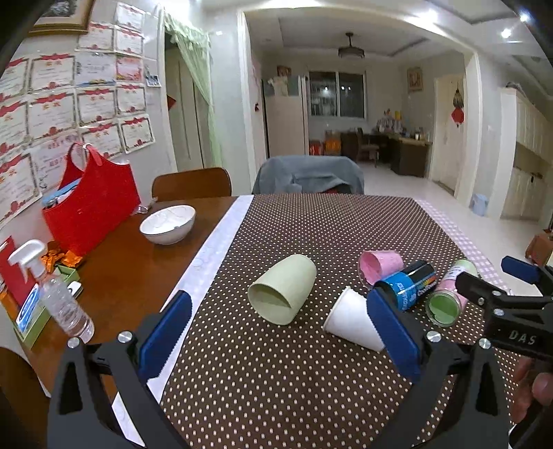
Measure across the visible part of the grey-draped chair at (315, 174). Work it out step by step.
True size ≈ 49.5 cm
Edges: (256, 175), (363, 174)
Size in the image = sqrt((363 - 256)^2 + (175 - 174)^2) = 107 px
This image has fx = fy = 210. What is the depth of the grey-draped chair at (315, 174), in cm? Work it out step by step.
Depth = focal length * true size / size in the image = 210 * 49.5 / 107 = 97.1 cm
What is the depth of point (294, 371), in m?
0.232
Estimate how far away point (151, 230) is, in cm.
51.9
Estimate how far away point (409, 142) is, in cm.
301.2
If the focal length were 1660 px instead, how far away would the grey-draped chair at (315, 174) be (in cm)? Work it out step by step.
Depth = focal length * true size / size in the image = 1660 * 49.5 / 107 = 767.9 cm
